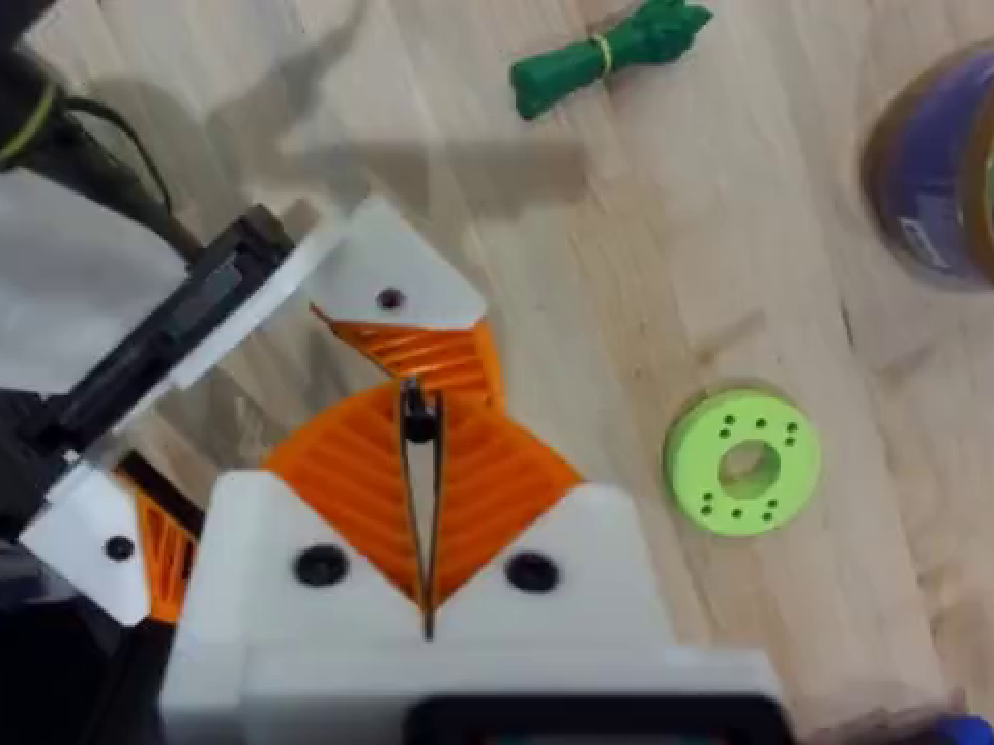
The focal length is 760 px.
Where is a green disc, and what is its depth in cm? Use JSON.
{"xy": [742, 499], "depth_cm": 44.7}
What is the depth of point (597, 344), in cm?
44.0
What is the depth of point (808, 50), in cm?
40.6
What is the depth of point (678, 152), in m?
0.41
